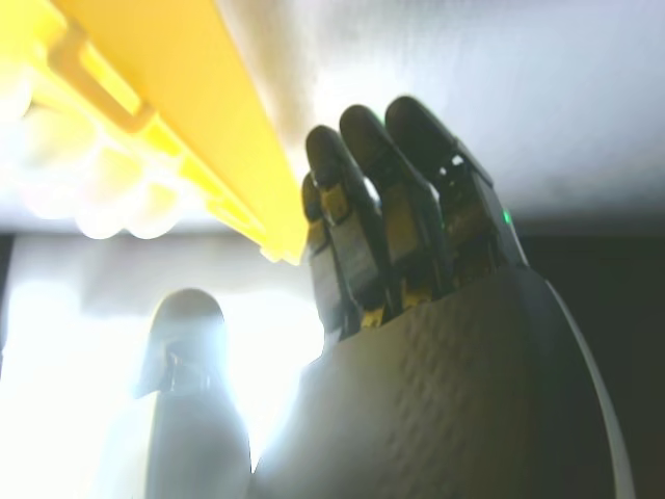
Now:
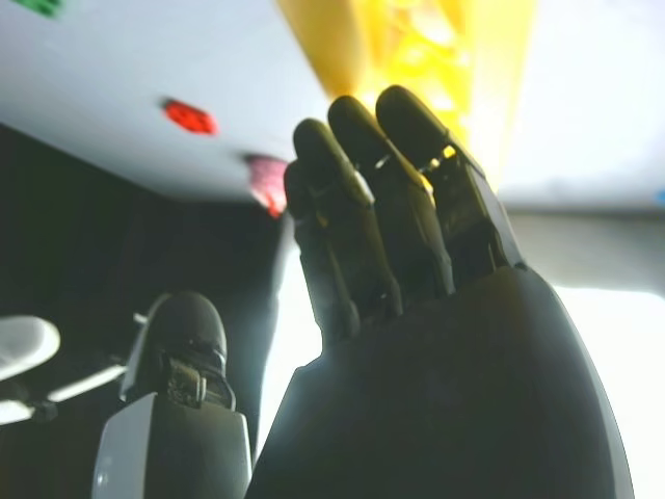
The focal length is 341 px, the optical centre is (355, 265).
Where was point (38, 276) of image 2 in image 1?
out of view
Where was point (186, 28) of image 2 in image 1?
out of view
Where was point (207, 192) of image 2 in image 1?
out of view
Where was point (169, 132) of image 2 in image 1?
out of view
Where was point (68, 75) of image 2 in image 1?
out of view
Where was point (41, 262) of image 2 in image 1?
out of view
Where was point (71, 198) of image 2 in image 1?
out of view
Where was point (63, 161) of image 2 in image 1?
out of view
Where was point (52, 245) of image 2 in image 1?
out of view
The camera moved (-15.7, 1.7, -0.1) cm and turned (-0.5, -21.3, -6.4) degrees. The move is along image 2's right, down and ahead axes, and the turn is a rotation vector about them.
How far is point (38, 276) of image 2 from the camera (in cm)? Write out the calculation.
Same point in image 1: out of view, so can't triangulate
Depth by eye ≈ 56.5 cm
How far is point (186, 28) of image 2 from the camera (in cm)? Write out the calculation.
Same point in image 1: out of view, so can't triangulate
Depth by eye ≈ 25.0 cm
